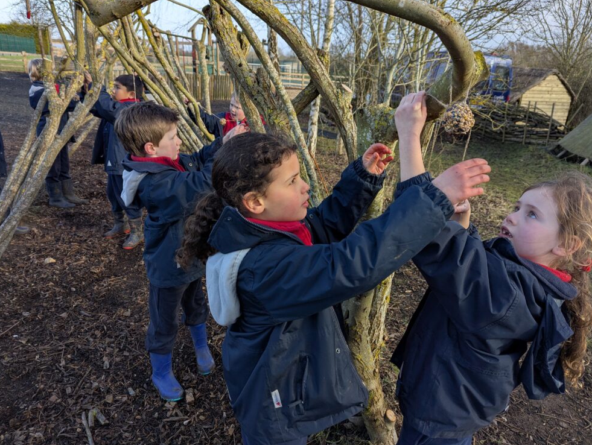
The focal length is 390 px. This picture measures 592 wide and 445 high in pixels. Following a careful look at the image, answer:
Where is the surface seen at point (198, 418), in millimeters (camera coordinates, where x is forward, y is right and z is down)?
(2380, -592, 1187)

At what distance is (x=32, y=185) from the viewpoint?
340 centimetres

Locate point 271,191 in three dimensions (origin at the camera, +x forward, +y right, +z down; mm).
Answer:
(1347, -84, -106)

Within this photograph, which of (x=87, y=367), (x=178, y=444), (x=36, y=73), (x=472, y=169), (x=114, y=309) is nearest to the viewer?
(x=472, y=169)

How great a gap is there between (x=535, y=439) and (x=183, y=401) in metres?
2.16

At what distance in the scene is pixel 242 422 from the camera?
1435 millimetres

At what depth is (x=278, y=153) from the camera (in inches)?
53.4

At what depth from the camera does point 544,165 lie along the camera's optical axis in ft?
33.9

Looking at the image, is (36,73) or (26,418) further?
(36,73)

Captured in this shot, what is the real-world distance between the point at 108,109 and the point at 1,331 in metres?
2.33

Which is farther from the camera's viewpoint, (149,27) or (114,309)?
(149,27)

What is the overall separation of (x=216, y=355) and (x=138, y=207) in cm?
121

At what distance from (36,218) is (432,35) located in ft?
22.4

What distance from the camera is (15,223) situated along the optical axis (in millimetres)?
3371

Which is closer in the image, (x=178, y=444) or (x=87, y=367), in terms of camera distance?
(x=178, y=444)

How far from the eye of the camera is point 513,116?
41.0 feet

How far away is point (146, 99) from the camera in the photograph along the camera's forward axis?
13.9 ft

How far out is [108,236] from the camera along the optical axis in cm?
462

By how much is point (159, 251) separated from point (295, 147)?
117cm

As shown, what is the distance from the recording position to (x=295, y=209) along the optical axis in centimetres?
138

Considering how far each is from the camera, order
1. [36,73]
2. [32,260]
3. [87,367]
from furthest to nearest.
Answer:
[36,73] > [32,260] > [87,367]

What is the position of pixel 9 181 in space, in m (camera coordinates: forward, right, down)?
(3.44, -2.49, -0.36)

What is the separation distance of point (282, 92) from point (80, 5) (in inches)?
104
